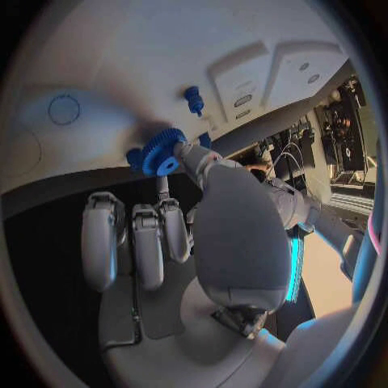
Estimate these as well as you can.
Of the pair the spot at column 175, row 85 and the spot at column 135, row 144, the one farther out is the spot at column 135, row 144.
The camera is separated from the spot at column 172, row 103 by 88 mm.
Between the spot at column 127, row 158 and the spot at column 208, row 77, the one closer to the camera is the spot at column 208, row 77.
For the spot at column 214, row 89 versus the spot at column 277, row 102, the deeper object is the spot at column 277, row 102.
